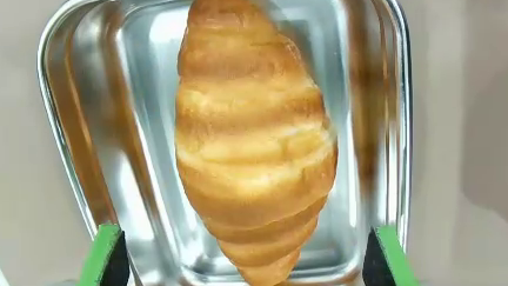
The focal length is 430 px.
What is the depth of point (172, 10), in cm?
17.7
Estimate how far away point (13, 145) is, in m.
0.22
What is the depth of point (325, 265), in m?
0.22
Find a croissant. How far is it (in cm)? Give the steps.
Pixel: (254, 143)
Endpoints: (175, 138), (334, 138)
Size in pixels = 334 - 175 = 159 px
Real size ≈ 6.3 cm
Depth = focal length · real size / size in pixels = 430 · 6.3 / 159 = 17.0 cm
